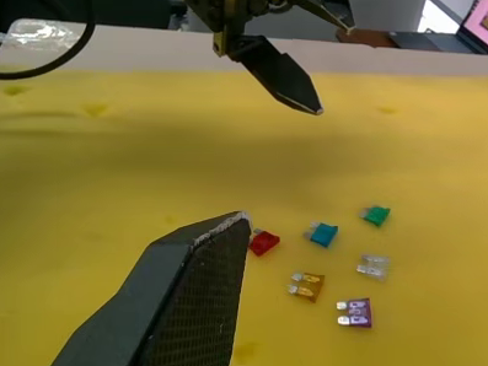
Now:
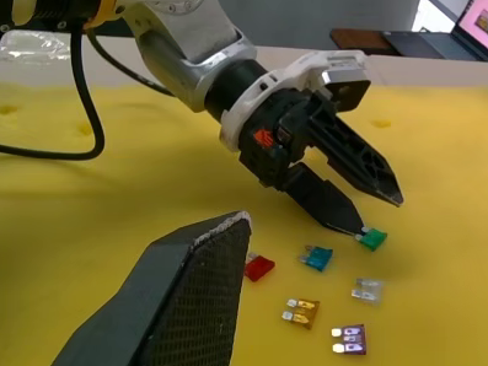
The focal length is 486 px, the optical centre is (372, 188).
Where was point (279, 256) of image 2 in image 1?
[284, 231]
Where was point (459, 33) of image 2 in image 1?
[464, 34]
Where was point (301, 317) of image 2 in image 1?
[306, 290]
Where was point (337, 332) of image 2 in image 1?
[342, 305]
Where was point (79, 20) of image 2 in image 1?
moved
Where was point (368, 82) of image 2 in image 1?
moved
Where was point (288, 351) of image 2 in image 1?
[293, 323]
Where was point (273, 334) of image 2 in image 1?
[278, 307]
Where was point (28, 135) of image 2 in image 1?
[36, 114]
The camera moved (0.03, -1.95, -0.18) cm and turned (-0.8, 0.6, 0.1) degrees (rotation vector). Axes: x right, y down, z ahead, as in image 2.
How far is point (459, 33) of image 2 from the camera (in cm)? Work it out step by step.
Same point in image 1: (464, 34)
Lens distortion: small
With the camera's turn undone = (464, 34) rotated by (0.8, -0.6, -0.1) degrees = (459, 27)
Disparity in y = 27 - 33 = -6 px, too small to triangulate
Estimated depth ~ 136.4 cm
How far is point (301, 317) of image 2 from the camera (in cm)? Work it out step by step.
Same point in image 1: (306, 290)
Lens distortion: small
With the camera's turn undone = (306, 290) rotated by (0.8, -0.6, -0.1) degrees = (301, 283)
Disparity in y = 283 - 317 = -34 px
Pixels from centre = 283 - 188 = 95 px
Depth = (focal length * move down - pixels from centre * move ahead) / disparity = (486 * (-1.95) - 95 * (-0.18)) / (-34) = (-947.7 - (-17.1)) / (-34) = -930.6 / (-34) = 27.4 cm
